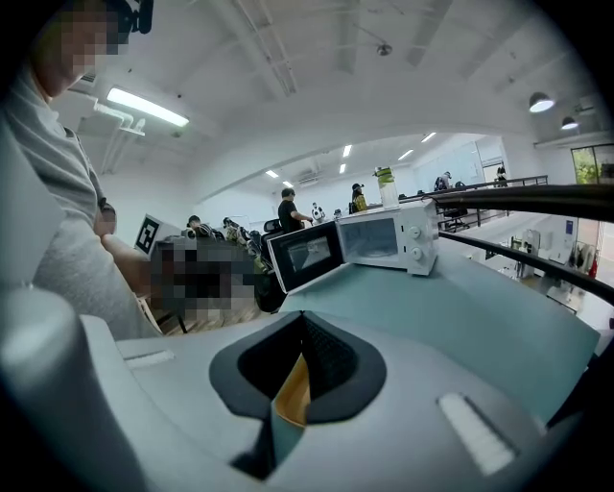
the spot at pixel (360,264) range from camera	0.74 m
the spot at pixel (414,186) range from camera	5.64 m
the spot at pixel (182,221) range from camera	2.76 m
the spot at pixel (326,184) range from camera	5.72 m
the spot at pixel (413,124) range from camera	1.96 m
